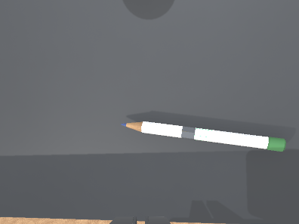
- How far ahead of the fingertips, along the approach axis, is the pencil?
1. 454 mm 2. 109 mm 3. 175 mm 4. 282 mm
- 2. 109 mm
- is the gripper right of the pencil
1. Yes 2. No
- 2. No
